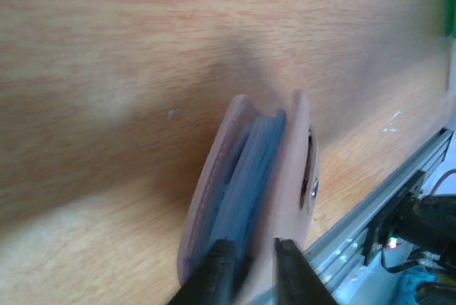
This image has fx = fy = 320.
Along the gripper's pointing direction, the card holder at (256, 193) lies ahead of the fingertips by 0.6 inches.
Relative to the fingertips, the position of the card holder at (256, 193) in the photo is higher.
